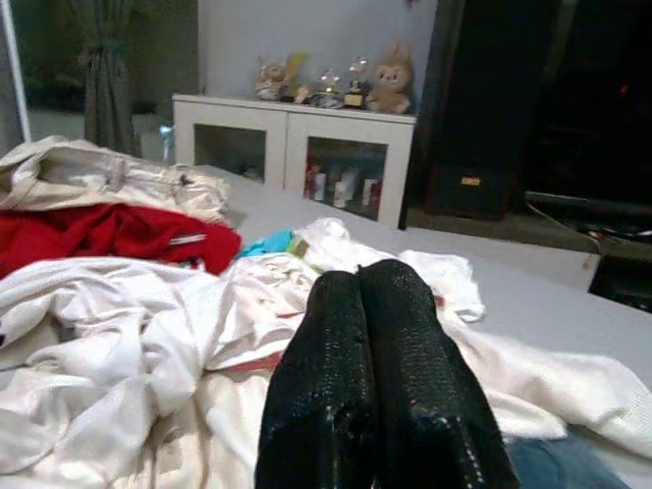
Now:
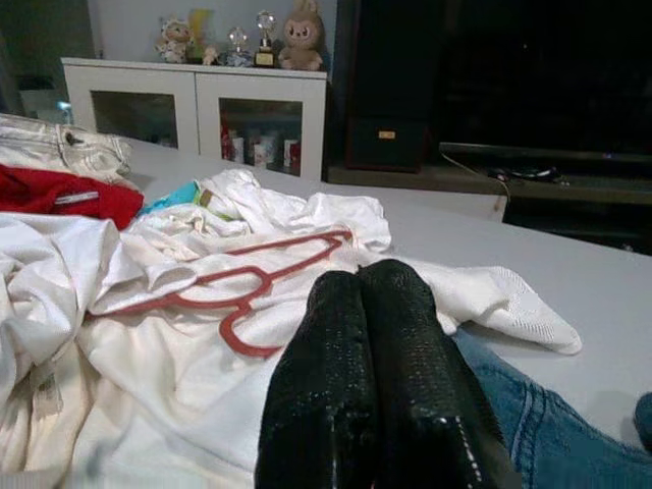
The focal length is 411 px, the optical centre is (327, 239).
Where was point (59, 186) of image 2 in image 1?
[174, 228]
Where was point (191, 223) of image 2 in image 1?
[286, 273]
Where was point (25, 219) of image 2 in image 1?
[155, 269]
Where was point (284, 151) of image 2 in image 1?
[364, 189]
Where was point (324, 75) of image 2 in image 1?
[412, 120]
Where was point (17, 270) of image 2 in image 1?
[147, 318]
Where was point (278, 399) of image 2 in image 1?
on the gripper
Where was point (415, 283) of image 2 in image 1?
on the gripper
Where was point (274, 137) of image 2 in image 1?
[355, 175]
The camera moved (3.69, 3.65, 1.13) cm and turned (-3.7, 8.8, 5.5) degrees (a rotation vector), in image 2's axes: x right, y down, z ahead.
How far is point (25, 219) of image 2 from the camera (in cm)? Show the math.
Match in image 1: (155, 269)
Lens distortion: small
Without the rotation = (155, 269) rotated by (3.7, -8.8, -5.5) degrees = (79, 265)
Shift in x = 79 - 25 = 54 px
Pixels from centre = 79 - 327 = -248 px
Depth = (focal length * move right - pixels from centre * move ahead) / shift = (411 * 3.69 - (-248) * 1.13) / 54 = (1516.59 - (-280.24)) / 54 = 1796.83 / 54 = 33.3 cm
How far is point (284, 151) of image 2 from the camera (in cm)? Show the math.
Match in image 1: (364, 189)
Lens distortion: small
Without the rotation = (364, 189) rotated by (3.7, -8.8, -5.5) degrees = (295, 162)
Shift in x = 295 - 284 = 11 px
Pixels from centre = 295 - 327 = -32 px
Depth = (focal length * move right - pixels from centre * move ahead) / shift = (411 * 3.69 - (-32) * 1.13) / 11 = (1516.59 - (-36.16)) / 11 = 1552.75 / 11 = 141.2 cm
